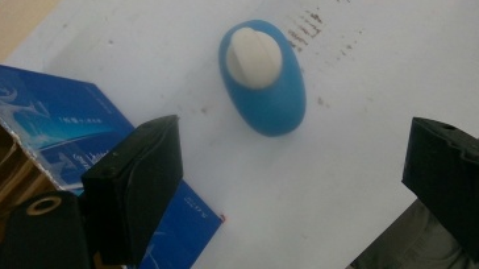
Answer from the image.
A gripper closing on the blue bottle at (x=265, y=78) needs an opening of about 5 centimetres.
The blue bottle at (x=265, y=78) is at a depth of 17 centimetres.
